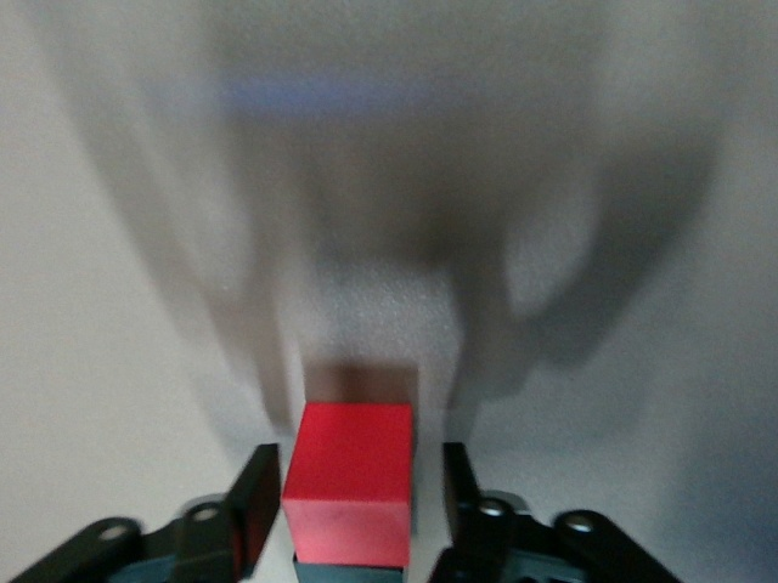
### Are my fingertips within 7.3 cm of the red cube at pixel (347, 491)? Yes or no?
Yes

